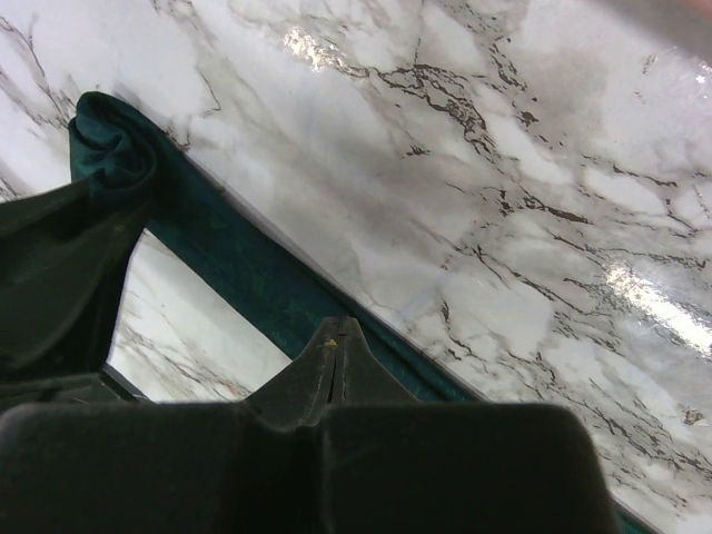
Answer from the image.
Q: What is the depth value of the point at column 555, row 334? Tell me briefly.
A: In camera coordinates, the point at column 555, row 334 has a depth of 6.2 inches.
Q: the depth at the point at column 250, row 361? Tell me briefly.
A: The range from the camera to the point at column 250, row 361 is 9.8 inches.
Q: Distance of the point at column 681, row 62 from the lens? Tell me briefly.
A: The point at column 681, row 62 appears at a camera distance of 4.2 inches.
